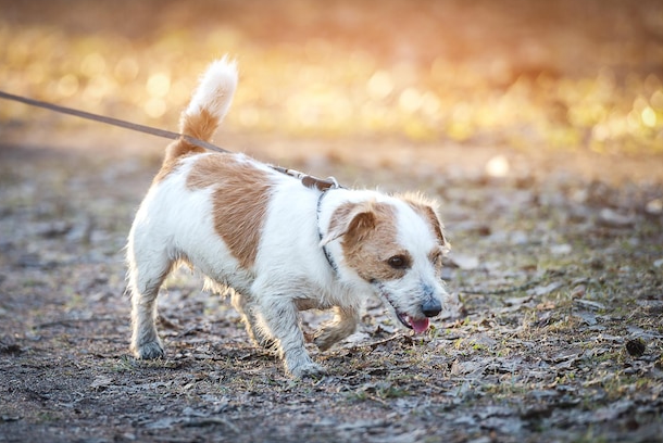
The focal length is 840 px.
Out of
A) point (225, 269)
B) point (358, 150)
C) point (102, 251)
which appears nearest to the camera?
point (225, 269)

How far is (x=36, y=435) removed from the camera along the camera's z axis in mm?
3874

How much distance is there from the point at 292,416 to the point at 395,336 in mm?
1443

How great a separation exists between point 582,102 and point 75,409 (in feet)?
37.6

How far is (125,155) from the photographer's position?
40.3 ft

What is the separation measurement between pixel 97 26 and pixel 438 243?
20.9 metres

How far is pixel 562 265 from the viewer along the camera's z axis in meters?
6.45

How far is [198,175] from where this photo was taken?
5289 mm

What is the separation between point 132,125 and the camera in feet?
18.5

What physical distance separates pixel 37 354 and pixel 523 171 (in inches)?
263

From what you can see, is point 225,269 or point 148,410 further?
point 225,269

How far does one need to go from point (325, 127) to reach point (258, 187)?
342 inches

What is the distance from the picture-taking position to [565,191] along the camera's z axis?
9.12 m

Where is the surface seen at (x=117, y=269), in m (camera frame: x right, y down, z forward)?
(-1.95, 0.44, 7.63)

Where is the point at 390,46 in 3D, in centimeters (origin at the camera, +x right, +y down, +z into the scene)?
(142, -420, 2000)

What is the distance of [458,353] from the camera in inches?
190

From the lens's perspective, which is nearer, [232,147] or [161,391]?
[161,391]

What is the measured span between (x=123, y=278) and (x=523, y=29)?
1547cm

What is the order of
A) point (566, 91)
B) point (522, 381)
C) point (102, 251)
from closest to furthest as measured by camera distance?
point (522, 381) < point (102, 251) < point (566, 91)

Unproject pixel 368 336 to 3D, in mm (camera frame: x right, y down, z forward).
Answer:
(244, 747, 5455)

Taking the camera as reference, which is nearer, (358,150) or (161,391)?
(161,391)

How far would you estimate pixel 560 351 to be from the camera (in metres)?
4.65

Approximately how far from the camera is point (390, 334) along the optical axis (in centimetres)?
544
